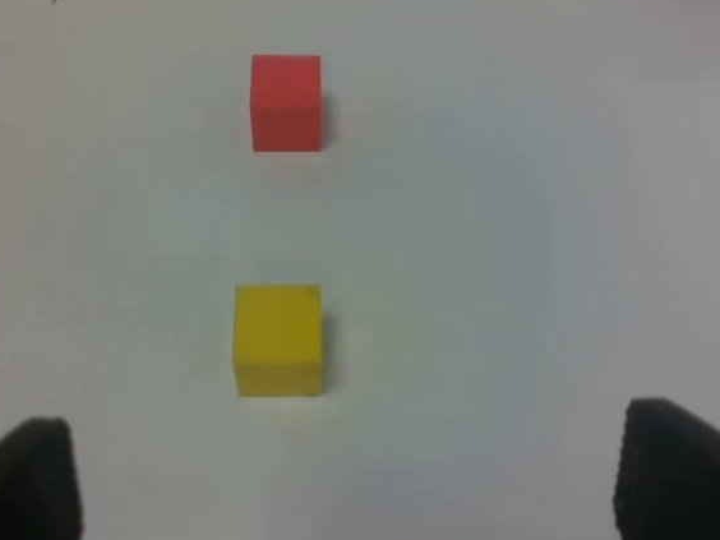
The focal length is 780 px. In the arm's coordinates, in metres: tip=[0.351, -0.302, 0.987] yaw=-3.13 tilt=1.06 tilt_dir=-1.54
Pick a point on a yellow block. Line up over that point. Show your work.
Yellow block: at (280, 338)
Going straight down, the gripper lands: below the image
Gap right in the image ≈ -0.017 m
Gap up in the image ≈ 0.133 m
Image right, in the arm's axes = (cos(yaw), sin(yaw)) = (cos(-3.13), sin(-3.13)) = (-1.000, -0.012)
Image up, in the arm's axes = (-sin(yaw), cos(yaw)) = (0.012, -1.000)
Move = gap right × image right + gap up × image up = -0.017 × (-1.000, -0.012) + 0.133 × (0.012, -1.000) = (0.019, -0.133) m
Goal = tip + move = (0.351, -0.302) + (0.019, -0.133) = (0.370, -0.435) m
Distance to move = √(0.019² + (-0.133)²) = 0.134 m
Already lined up (within 0.02 m)? 0.134 ≥ 0.02, so no
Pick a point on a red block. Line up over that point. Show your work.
Red block: at (287, 100)
Going straight down, the gripper lands: below the image
Gap right in the image ≈ -0.014 m
Gap up in the image ≈ 0.280 m
Image right, in the arm's axes = (cos(yaw), sin(yaw)) = (cos(-3.13), sin(-3.13)) = (-1.000, -0.012)
Image up, in the arm's axes = (-sin(yaw), cos(yaw)) = (0.012, -1.000)
Move = gap right × image right + gap up × image up = -0.014 × (-1.000, -0.012) + 0.280 × (0.012, -1.000) = (0.017, -0.280) m
Goal = tip + move = (0.351, -0.302) + (0.017, -0.280) = (0.368, -0.582) m
Distance to move = √(0.017² + (-0.280)²) = 0.281 m
Already lined up (within 0.02 m)? 0.281 ≥ 0.02, so no
